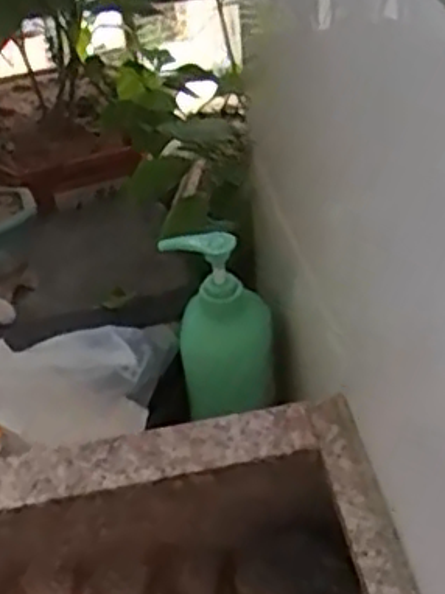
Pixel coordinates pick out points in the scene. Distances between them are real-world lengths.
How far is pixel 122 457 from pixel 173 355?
19.1 cm

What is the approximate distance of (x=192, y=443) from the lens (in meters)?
0.530

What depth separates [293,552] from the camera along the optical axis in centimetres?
56.5

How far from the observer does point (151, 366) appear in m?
0.712

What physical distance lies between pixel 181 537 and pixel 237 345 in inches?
6.45

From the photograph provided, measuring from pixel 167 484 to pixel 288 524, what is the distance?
0.096 meters

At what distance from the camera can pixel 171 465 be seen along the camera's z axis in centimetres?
51.8

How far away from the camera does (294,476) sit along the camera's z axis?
1.774ft

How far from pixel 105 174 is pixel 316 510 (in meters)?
0.493

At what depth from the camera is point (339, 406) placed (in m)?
0.538

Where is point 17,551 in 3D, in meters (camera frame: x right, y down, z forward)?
(-0.130, 0.162, 0.559)

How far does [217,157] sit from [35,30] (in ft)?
1.078

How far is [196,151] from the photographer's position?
73.6cm

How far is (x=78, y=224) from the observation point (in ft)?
2.913

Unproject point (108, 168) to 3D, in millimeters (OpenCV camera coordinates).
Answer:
(-122, -137, 921)

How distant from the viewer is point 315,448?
52.2cm

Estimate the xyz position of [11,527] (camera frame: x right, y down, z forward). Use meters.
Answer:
(-0.130, 0.142, 0.538)
